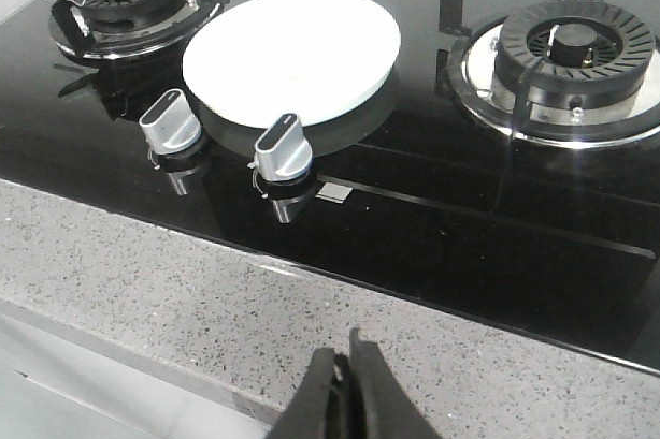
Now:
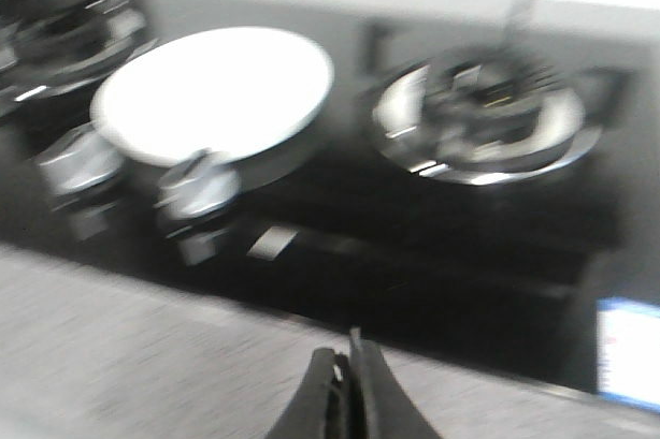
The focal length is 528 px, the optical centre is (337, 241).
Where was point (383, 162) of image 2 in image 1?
[466, 125]
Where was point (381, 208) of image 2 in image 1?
[462, 177]
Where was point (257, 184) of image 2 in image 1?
[335, 148]
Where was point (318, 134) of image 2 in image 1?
[398, 97]
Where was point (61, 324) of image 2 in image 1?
[159, 283]
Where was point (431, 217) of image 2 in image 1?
[515, 187]
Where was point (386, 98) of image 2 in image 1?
[470, 56]
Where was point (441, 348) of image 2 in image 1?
[522, 323]
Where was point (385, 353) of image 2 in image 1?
[465, 326]
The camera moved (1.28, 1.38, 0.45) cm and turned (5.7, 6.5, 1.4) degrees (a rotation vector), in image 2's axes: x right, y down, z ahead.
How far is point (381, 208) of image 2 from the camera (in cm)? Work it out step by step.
Same point in image 1: (462, 177)
Lens distortion: small
With the camera's turn undone = (462, 177) rotated by (-5.7, -6.5, -1.4) degrees = (399, 228)
Parallax in y = 228 − 208 = 20 px
Pixels from centre = 228 − 241 = -13 px
Depth = (focal length × move down − pixels from centre × move ahead) / parallax = (528 × 1.38 − (-13) × 0.45) / 20 = (728.64 − (-5.85)) / 20 = 734.49 / 20 = 36.7 cm
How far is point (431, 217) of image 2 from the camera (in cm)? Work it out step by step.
Same point in image 1: (515, 187)
Lens distortion: small
With the camera's turn undone = (515, 187) rotated by (-5.7, -6.5, -1.4) degrees = (449, 237)
Parallax in y = 237 − 217 = 20 px
Pixels from centre = 237 − 241 = -4 px
Depth = (focal length × move down − pixels from centre × move ahead) / parallax = (528 × 1.38 − (-4) × 0.45) / 20 = (728.64 − (-1.8)) / 20 = 730.44 / 20 = 36.5 cm
